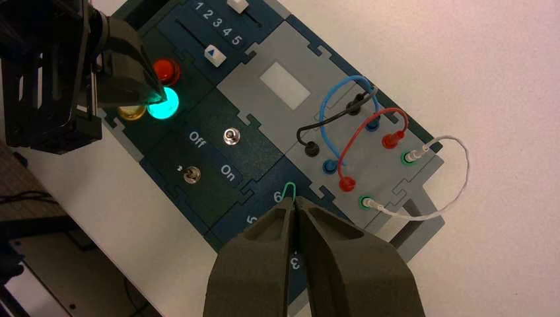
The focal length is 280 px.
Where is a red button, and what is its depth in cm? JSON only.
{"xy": [166, 66], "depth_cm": 28.4}
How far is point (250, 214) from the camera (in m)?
0.27
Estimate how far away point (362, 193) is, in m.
0.26
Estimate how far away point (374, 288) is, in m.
0.07
